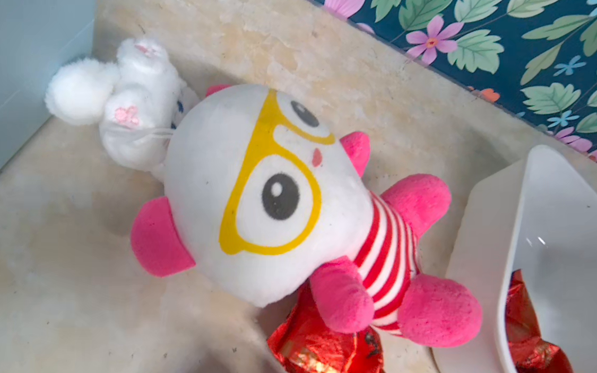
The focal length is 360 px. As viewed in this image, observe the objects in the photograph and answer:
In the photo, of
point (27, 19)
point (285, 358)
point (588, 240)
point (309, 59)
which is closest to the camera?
point (27, 19)

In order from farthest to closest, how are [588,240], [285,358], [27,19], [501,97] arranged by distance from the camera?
[501,97] → [588,240] → [285,358] → [27,19]

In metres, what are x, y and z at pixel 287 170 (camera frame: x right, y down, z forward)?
(-0.007, -0.007, 0.179)

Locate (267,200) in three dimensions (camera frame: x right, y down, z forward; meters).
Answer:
(-0.016, 0.007, 0.170)

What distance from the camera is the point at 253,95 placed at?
0.197 m

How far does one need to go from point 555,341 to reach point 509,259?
18.3 cm

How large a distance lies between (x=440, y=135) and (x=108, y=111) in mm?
356

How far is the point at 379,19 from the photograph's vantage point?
45.4 cm

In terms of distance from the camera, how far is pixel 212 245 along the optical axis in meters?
0.166

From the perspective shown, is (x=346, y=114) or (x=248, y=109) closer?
(x=248, y=109)

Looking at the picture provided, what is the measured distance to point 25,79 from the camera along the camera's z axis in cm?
14.8

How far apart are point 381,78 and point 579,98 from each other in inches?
13.09

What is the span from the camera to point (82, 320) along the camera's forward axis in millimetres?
171

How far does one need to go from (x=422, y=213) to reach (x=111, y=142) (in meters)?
0.207

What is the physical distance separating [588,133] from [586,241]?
286 millimetres

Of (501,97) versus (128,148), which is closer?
(128,148)

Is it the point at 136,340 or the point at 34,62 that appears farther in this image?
the point at 136,340

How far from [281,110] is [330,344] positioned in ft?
0.436

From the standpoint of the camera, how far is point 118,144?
188 millimetres

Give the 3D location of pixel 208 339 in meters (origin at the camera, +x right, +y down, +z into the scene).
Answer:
(-0.057, 0.089, 0.207)

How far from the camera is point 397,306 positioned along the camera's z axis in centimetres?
22.5

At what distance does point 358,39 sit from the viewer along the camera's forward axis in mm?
411

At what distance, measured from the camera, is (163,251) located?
168mm
